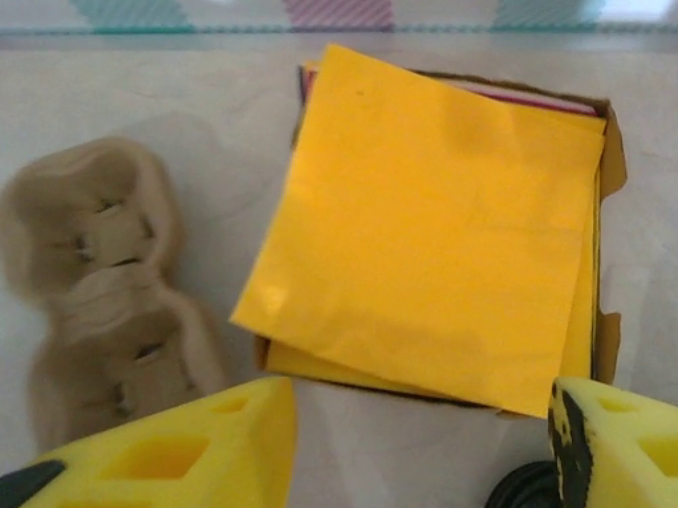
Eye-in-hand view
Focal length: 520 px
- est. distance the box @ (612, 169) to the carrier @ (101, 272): 332 millimetres
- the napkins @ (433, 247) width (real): 213 millimetres
